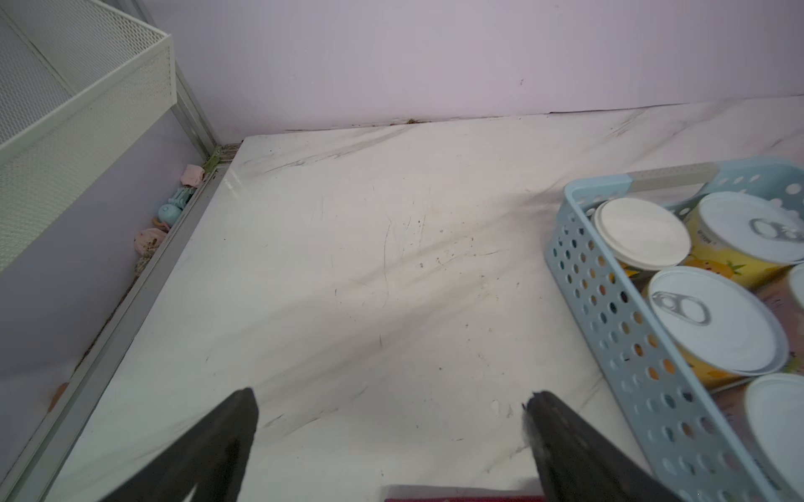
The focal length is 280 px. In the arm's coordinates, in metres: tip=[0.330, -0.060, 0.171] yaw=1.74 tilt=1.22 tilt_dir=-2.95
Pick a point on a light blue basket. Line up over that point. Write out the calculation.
Light blue basket: pixel (699, 459)
Going straight down, the gripper lands at: (409, 471)
Error right in the image ≈ 0.159 m
Error up in the image ≈ -0.004 m
Image right, in the arm's axes = (cos(yaw), sin(yaw)) = (cos(1.74), sin(1.74)) = (-0.168, 0.986)
Image up, in the arm's axes = (-sin(yaw), cos(yaw)) = (-0.986, -0.168)
Move = error right × image right + error up × image up = 0.159 × (-0.168, 0.986) + (-0.004) × (-0.986, -0.168) = (-0.023, 0.157) m
Target = tip + move = (0.330, -0.060) + (-0.023, 0.157) = (0.307, 0.097) m
Length of the move = √((-0.023)² + 0.157²) = 0.159 m
Already lined up (within 0.02 m)? 0.159 ≥ 0.02, so no
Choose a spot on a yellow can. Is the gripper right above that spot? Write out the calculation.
Yellow can: pixel (724, 330)
Going straight down, the gripper lands at: (409, 471)
Error right in the image ≈ 0.213 m
Error up in the image ≈ 0.060 m
Image right, in the arm's axes = (cos(yaw), sin(yaw)) = (cos(1.74), sin(1.74)) = (-0.168, 0.986)
Image up, in the arm's axes = (-sin(yaw), cos(yaw)) = (-0.986, -0.168)
Move = error right × image right + error up × image up = 0.213 × (-0.168, 0.986) + 0.060 × (-0.986, -0.168) = (-0.095, 0.200) m
Target = tip + move = (0.330, -0.060) + (-0.095, 0.200) = (0.235, 0.140) m
Length of the move = √((-0.095)² + 0.200²) = 0.221 m
Lined up (within 0.02 m)? 0.221 ≥ 0.02, so no
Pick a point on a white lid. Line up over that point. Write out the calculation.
White lid: pixel (643, 232)
Going straight down, the gripper lands at: (409, 471)
Error right in the image ≈ 0.190 m
Error up in the image ≈ 0.129 m
Image right, in the arm's axes = (cos(yaw), sin(yaw)) = (cos(1.74), sin(1.74)) = (-0.168, 0.986)
Image up, in the arm's axes = (-sin(yaw), cos(yaw)) = (-0.986, -0.168)
Move = error right × image right + error up × image up = 0.190 × (-0.168, 0.986) + 0.129 × (-0.986, -0.168) = (-0.159, 0.166) m
Target = tip + move = (0.330, -0.060) + (-0.159, 0.166) = (0.171, 0.106) m
Length of the move = √((-0.159)² + 0.166²) = 0.230 m
Already lined up (within 0.02 m)? 0.230 ≥ 0.02, so no
